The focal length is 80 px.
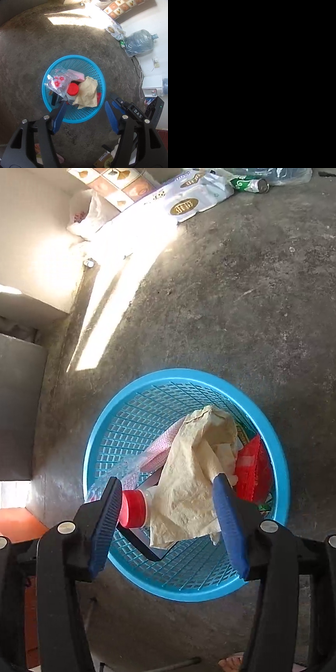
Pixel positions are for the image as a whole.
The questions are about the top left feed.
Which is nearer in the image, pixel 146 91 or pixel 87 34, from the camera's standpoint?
pixel 87 34

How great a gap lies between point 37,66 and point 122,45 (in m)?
0.872

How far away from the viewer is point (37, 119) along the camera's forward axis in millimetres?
379

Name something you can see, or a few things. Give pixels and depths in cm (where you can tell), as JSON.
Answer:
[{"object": "pink packet", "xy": [76, 76]}, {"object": "blue mesh basket", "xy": [98, 76]}, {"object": "white dispenser", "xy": [151, 85], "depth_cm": 87.5}, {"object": "green can", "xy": [122, 44], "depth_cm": 75.8}, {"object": "crumpled brown paper bag", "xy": [88, 94], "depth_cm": 28.7}, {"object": "red cap", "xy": [73, 89], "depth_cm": 24.4}]

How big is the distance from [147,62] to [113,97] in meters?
1.179

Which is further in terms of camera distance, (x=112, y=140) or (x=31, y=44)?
(x=112, y=140)

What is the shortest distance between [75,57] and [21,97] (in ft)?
1.220

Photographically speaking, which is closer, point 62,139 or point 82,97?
point 82,97

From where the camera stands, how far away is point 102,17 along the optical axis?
58.6cm

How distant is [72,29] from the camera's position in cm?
51.4

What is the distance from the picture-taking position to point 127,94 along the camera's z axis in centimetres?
79.1

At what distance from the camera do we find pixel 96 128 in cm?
56.6

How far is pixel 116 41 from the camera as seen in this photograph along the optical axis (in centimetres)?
75.9

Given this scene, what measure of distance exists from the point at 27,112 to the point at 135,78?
3.883 ft

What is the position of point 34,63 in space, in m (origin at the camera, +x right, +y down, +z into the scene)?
(-0.288, -0.116, 0.390)

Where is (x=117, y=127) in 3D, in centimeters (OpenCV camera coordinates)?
(3.4, 4.5, 6.8)

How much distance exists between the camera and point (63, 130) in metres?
0.447

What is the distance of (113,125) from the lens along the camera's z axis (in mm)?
78
